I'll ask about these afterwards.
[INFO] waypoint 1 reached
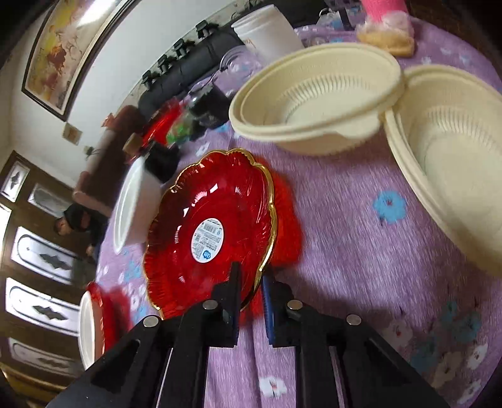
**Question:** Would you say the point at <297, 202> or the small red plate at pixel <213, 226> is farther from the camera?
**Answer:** the small red plate at pixel <213, 226>

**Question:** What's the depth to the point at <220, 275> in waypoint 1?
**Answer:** 15.1 centimetres

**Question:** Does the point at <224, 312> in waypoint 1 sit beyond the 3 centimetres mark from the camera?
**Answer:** yes

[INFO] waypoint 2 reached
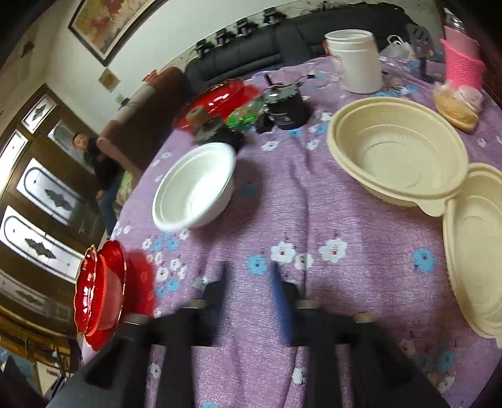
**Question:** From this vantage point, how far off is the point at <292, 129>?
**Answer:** 26.8 centimetres

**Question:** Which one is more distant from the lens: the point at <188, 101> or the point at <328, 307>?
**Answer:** the point at <188, 101>

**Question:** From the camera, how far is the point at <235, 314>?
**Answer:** 17.5 centimetres

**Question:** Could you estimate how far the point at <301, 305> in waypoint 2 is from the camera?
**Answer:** 8.5 centimetres

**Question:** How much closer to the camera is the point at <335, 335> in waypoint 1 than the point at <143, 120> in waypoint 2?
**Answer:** 107.8 centimetres

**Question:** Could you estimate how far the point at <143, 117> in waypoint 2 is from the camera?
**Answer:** 112.7 centimetres

